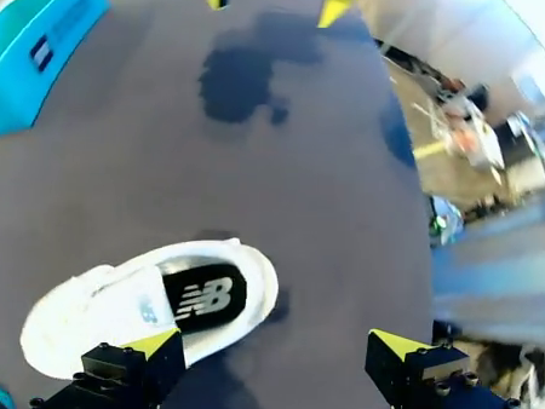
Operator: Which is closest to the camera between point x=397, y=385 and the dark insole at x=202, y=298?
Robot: Point x=397, y=385.
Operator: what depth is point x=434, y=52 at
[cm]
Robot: Approx. 170.9 cm.
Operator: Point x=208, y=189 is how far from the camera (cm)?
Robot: Approx. 29.3 cm.
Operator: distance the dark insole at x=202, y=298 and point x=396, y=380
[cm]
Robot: Approx. 18.6 cm.
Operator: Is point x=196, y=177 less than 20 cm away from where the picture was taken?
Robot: No.
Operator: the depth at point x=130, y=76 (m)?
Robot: Approx. 0.320 m.
